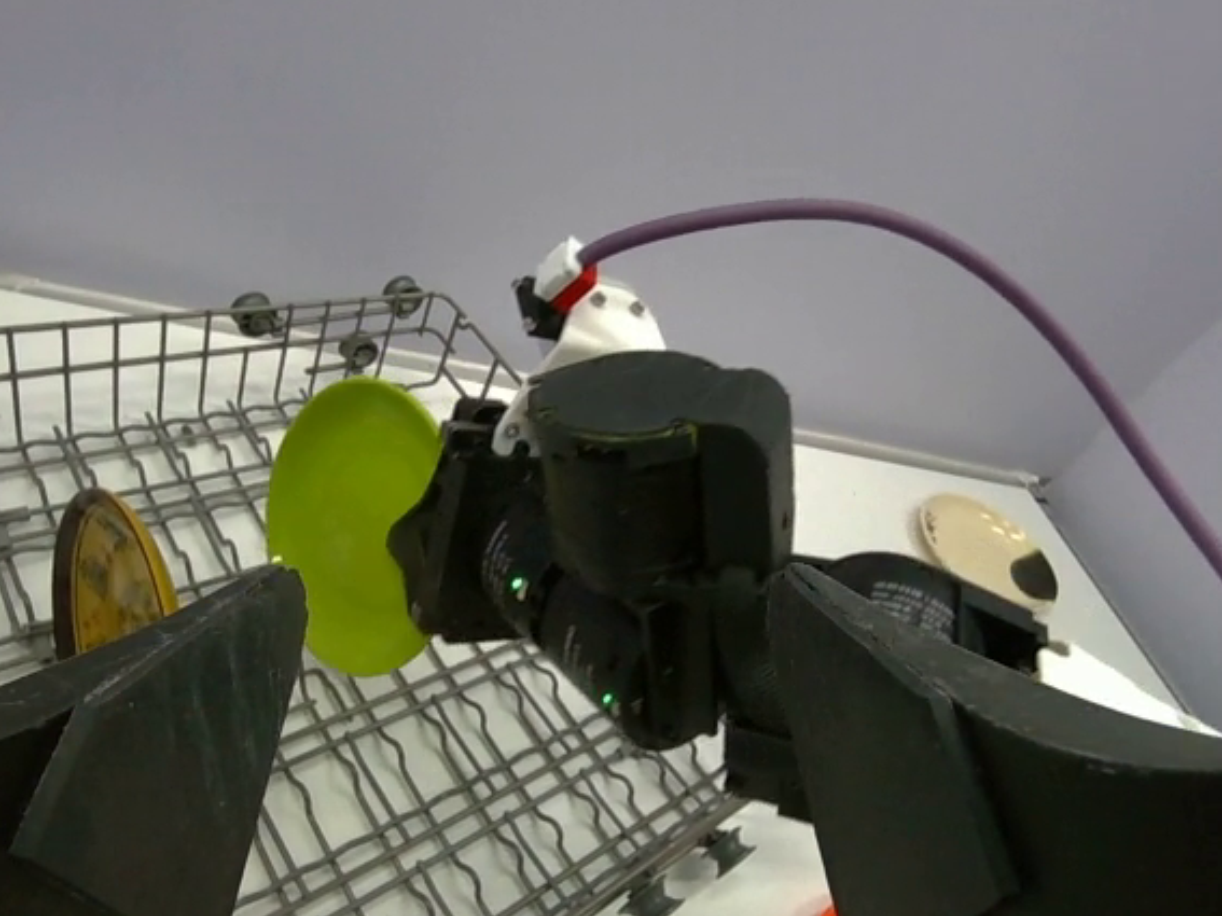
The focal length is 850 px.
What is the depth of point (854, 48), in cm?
61.8
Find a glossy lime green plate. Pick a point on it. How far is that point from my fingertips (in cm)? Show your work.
Where the fingertips would meet: at (535, 582), depth ≈ 14.9 cm
Glossy lime green plate: at (358, 451), depth ≈ 43.4 cm
Ahead = object depth − fingertip depth = 43.4 − 14.9 = 28.5 cm
Right of the fingertips ≈ -10.2 cm
Down from the fingertips ≈ -3.6 cm
Total distance = √(ahead² + right² + down²) = √(28.5² + (-10.2)² + (-3.6)²) = 30.5 cm
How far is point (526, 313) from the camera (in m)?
0.320
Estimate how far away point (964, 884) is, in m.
0.079
